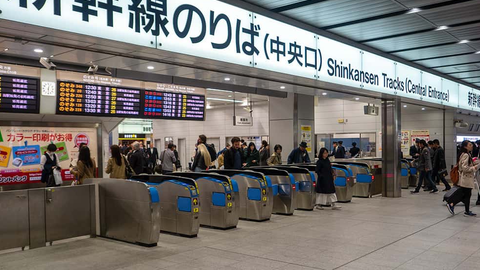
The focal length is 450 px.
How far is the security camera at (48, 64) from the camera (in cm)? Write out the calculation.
Edges: (40, 57), (53, 69)
Actual size ≈ 31.0 cm
Apparent size = √((53 - 40)² + (69 - 57)²) = 18 px
Depth = focal length × actual size / apparent size = 450 × 31.0 / 18 = 775.0 cm
